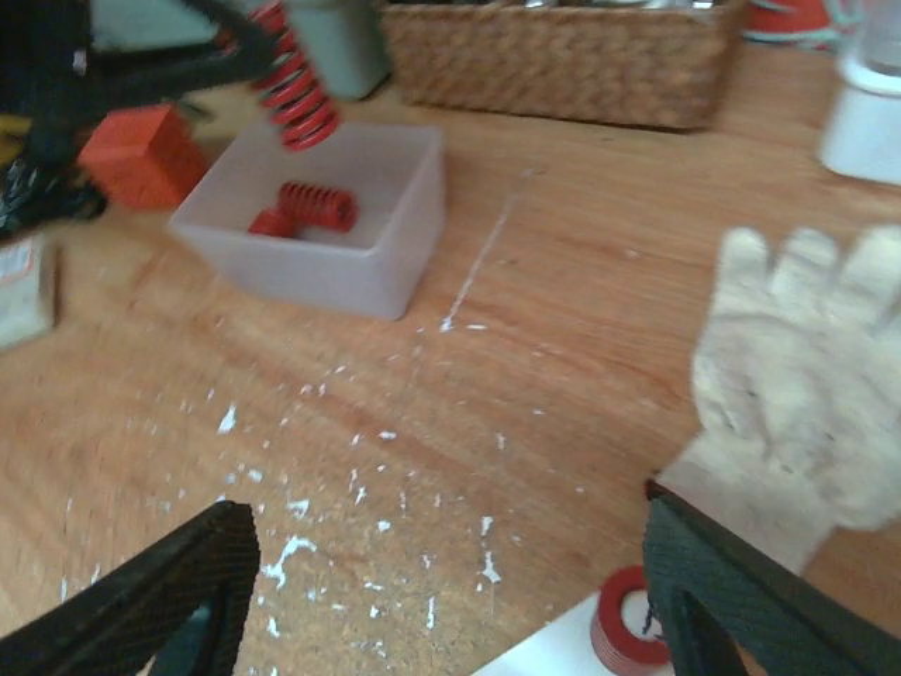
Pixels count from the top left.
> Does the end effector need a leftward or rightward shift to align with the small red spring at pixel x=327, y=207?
Left
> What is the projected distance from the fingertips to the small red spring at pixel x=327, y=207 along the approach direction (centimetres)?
~30.9 centimetres
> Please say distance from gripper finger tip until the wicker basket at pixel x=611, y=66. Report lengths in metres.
~0.372 metres
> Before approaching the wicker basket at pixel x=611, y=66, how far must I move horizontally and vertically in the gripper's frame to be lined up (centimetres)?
Right by 10.7 centimetres; up by 6.9 centimetres
